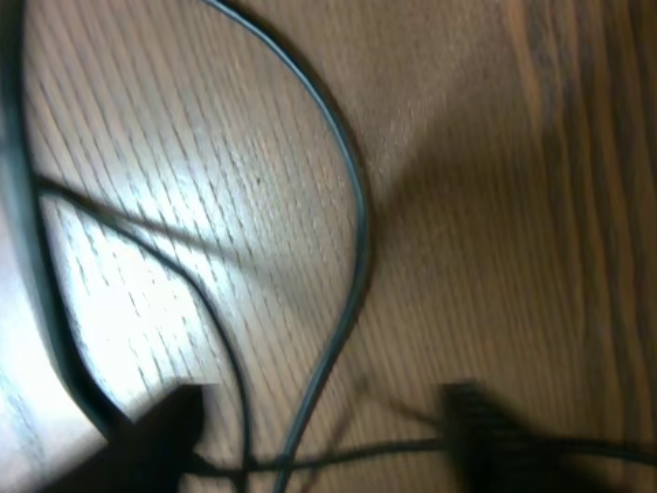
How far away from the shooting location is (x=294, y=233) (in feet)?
0.549

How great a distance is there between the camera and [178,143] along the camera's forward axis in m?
0.162

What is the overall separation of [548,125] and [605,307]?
0.073 meters

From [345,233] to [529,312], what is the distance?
7.7 cm

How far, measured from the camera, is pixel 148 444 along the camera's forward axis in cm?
7.4

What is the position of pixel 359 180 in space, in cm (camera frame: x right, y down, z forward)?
(1.1, -2.4, 16.2)

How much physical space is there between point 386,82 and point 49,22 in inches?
4.71

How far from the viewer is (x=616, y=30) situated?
146mm

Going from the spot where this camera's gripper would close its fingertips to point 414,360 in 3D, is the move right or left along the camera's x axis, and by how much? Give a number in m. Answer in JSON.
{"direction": "right", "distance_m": 0.036}

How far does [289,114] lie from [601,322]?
141mm

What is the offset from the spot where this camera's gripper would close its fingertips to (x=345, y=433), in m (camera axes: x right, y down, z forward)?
(0.009, 0.045, 0.091)

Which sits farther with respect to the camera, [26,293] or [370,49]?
[26,293]

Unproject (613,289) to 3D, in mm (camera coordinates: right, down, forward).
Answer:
(107, 16, 167)

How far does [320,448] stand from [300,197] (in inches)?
4.22

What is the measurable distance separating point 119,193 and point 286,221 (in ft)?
0.210

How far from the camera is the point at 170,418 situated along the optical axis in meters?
0.084

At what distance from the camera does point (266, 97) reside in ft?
0.513

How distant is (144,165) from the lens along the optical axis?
6.46 inches

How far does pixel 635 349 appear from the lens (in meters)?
0.172

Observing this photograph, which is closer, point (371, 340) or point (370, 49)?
point (370, 49)

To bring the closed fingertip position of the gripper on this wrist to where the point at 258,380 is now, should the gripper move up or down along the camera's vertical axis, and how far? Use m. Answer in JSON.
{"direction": "down", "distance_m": 0.021}

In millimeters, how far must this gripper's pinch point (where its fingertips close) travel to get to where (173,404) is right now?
30

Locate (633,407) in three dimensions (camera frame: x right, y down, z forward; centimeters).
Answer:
(12.3, 6.5, 17.8)

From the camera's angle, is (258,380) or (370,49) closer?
(370,49)

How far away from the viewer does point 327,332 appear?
17.6cm
